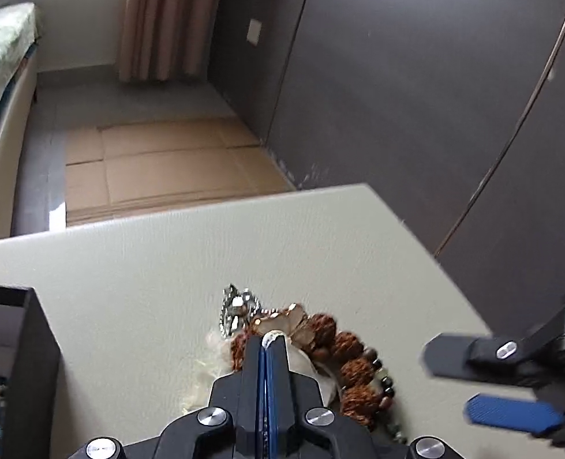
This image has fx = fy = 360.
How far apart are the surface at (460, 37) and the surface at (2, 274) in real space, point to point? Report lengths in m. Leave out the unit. 0.737
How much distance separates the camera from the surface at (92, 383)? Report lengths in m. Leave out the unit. 0.151
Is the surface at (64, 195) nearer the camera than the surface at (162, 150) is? Yes
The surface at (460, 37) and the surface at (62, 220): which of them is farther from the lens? surface at (62, 220)
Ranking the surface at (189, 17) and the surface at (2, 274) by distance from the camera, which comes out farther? surface at (189, 17)
